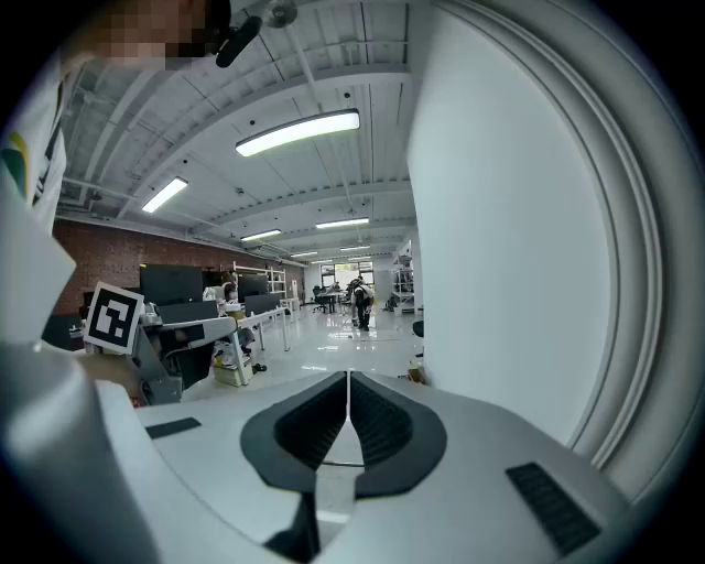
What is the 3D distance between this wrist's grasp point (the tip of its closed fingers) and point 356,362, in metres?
2.40

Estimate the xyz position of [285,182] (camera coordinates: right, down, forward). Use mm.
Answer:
(-1189, -1941, 2654)

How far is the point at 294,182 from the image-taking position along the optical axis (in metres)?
2.69

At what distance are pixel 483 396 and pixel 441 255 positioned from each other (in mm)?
893

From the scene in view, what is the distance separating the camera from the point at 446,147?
0.72 m

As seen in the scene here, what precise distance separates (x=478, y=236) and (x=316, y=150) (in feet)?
8.03

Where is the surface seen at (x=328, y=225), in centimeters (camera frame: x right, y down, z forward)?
(-53.5, -153.9, 393.9)

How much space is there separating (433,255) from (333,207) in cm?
335.4

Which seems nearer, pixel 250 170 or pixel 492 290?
pixel 492 290

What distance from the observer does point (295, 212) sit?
390.3 centimetres

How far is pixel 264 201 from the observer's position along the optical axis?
3.17 m

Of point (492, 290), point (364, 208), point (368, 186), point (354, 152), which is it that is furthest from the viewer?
point (364, 208)

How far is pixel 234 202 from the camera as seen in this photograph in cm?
292.0

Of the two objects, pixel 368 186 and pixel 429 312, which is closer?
pixel 429 312

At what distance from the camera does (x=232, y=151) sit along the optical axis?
1.63m

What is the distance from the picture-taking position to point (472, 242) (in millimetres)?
693

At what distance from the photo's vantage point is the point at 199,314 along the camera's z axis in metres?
1.21

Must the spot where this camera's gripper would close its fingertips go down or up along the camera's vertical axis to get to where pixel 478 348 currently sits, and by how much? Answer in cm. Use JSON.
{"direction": "down", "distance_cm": 24.1}

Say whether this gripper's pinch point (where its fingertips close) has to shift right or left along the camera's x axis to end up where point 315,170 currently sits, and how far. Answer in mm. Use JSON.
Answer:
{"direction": "left", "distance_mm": 579}

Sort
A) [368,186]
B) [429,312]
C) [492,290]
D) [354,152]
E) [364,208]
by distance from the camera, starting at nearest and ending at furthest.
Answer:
[492,290] < [429,312] < [354,152] < [368,186] < [364,208]

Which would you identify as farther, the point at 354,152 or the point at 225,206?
the point at 225,206

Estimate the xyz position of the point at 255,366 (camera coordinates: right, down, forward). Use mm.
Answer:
(-1378, 1136, 2084)

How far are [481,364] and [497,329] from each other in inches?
8.10

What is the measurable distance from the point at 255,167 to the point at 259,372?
3114mm

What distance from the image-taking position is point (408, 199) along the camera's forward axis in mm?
3645

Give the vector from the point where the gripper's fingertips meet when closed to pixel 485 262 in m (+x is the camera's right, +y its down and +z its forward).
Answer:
(0.594, -0.162, 0.499)

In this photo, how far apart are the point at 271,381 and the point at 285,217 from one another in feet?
12.88
